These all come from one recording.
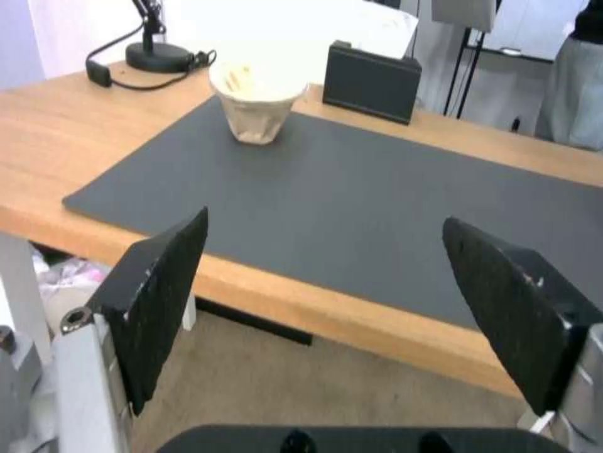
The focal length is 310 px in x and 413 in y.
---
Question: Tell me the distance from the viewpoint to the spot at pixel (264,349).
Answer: 126.9 centimetres

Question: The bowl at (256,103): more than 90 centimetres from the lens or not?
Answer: No

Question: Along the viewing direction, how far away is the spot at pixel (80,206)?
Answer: 28.1 centimetres

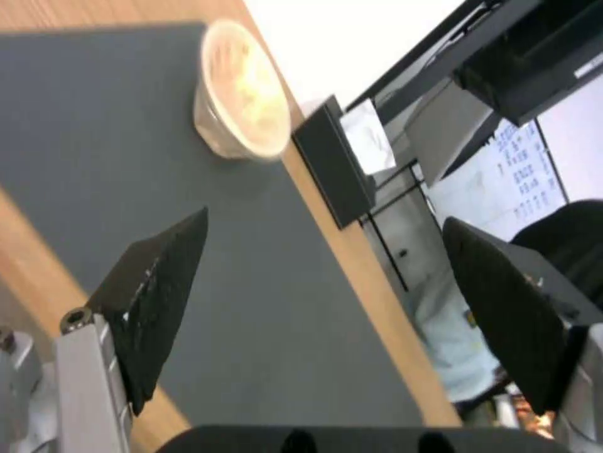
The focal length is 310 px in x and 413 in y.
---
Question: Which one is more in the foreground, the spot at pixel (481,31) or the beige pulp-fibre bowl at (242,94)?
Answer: The beige pulp-fibre bowl at (242,94)

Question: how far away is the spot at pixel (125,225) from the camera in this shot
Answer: 26.4 centimetres

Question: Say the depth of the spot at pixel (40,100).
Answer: 23.9 centimetres

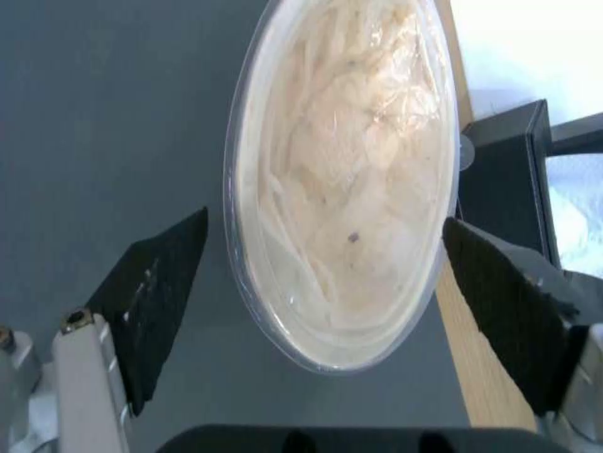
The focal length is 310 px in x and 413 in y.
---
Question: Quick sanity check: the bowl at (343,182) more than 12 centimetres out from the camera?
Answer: Yes

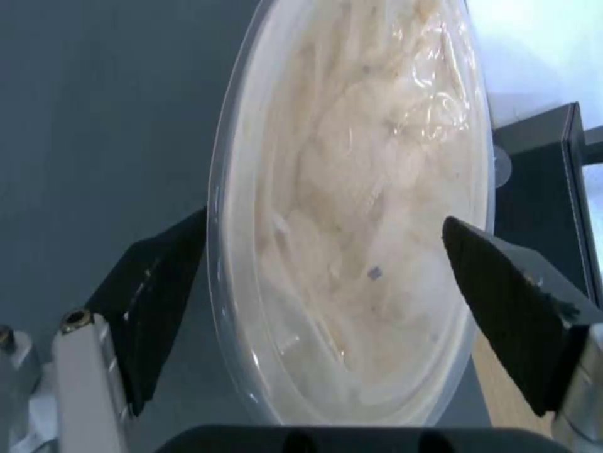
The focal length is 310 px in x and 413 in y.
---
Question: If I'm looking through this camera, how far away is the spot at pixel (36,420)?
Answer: 7.2 centimetres

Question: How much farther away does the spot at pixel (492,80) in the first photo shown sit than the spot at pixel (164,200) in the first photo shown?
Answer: 231.4 centimetres

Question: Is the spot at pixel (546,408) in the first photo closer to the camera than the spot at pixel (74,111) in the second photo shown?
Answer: Yes

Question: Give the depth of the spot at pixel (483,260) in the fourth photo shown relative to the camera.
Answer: 10.1 centimetres

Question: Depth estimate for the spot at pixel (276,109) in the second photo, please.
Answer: 45.8 centimetres

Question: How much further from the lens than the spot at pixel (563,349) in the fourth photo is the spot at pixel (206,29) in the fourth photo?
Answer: 7.2 centimetres

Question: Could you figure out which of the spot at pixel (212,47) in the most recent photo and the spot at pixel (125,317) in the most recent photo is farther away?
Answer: The spot at pixel (212,47) in the most recent photo

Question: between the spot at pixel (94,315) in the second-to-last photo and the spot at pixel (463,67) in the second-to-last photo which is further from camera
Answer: The spot at pixel (463,67) in the second-to-last photo

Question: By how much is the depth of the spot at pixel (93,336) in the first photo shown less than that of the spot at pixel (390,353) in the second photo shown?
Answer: 61.5 centimetres

